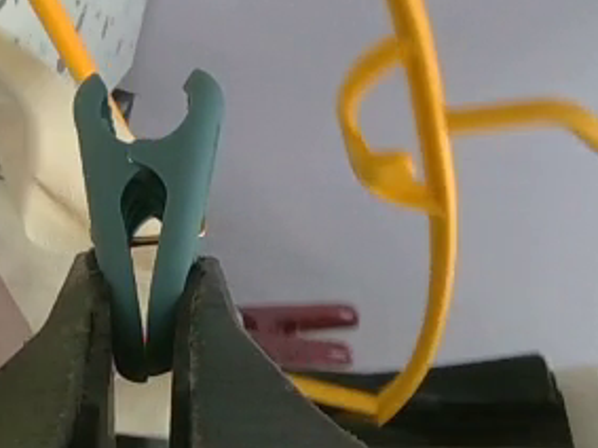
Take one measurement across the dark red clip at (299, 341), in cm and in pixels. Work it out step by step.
True size ≈ 2.3 cm
Edge pixels: (299, 305), (299, 368)
Size in the image = 368 - 305 = 63 px
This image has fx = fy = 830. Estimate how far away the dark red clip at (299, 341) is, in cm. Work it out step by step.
Distance from the camera = focal length * true size / size in the image = 830 * 2.3 / 63 = 30.3 cm
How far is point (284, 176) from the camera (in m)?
0.803
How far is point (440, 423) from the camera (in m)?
0.341
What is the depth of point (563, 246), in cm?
77.4
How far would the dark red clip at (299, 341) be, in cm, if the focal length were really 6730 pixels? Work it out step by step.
Distance from the camera = focal length * true size / size in the image = 6730 * 2.3 / 63 = 245.7 cm
